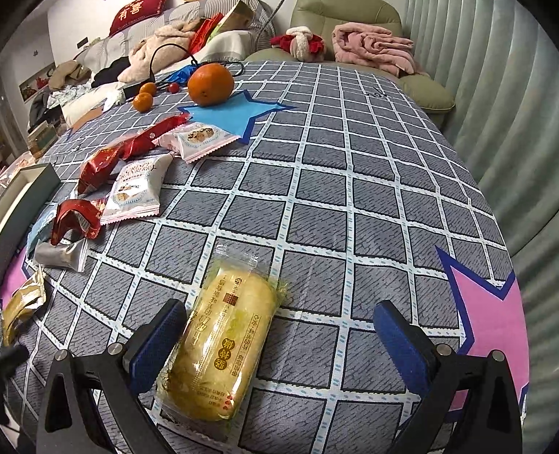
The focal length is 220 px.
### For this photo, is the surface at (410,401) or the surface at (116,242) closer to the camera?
Looks like the surface at (410,401).

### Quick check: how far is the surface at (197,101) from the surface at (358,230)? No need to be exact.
0.26 m or so.

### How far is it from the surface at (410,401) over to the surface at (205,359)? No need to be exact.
Looks like 0.10 m.

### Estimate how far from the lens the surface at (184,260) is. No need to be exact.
About 0.12 m from the camera.

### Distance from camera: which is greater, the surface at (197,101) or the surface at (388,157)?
The surface at (197,101), by depth.

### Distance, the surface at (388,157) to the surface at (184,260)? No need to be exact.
Roughly 0.19 m.

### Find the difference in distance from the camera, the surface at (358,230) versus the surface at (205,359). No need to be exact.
Around 0.06 m, I think.

